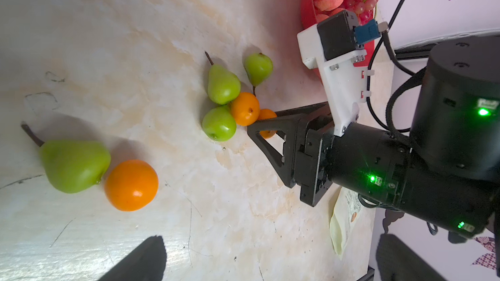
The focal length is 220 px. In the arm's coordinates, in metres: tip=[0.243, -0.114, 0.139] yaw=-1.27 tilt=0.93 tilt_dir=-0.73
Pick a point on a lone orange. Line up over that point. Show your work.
Lone orange: at (131, 185)
Where the gripper would land: (156, 193)
Offset right in the image ≈ -0.018 m
Offset up in the image ≈ 0.011 m
Image right, in the arm's axes = (cos(yaw), sin(yaw)) = (cos(-1.27), sin(-1.27)) = (0.296, -0.955)
Image up, in the arm's axes = (-sin(yaw), cos(yaw)) = (0.955, 0.296)
Move = offset right · image right + offset up · image up = -0.018 · (0.296, -0.955) + 0.011 · (0.955, 0.296) = (0.005, 0.020) m
New position = tip + move = (0.243, -0.114) + (0.005, 0.020) = (0.248, -0.094) m
Distance to move = √(0.005² + 0.020²) = 0.021 m
Already lined up (within 0.02 m)? 0.021 ≥ 0.02, so no
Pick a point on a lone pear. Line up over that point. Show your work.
Lone pear: at (75, 164)
Where the gripper would land: (156, 193)
Offset right in the image ≈ -0.045 m
Offset up in the image ≈ 0.028 m
Image right, in the arm's axes = (cos(yaw), sin(yaw)) = (cos(-1.27), sin(-1.27)) = (0.296, -0.955)
Image up, in the arm's axes = (-sin(yaw), cos(yaw)) = (0.955, 0.296)
Move = offset right · image right + offset up · image up = -0.045 · (0.296, -0.955) + 0.028 · (0.955, 0.296) = (0.013, 0.051) m
New position = tip + move = (0.243, -0.114) + (0.013, 0.051) = (0.256, -0.063) m
Distance to move = √(0.013² + 0.051²) = 0.053 m
Already lined up (within 0.02 m)? 0.053 ≥ 0.02, so no
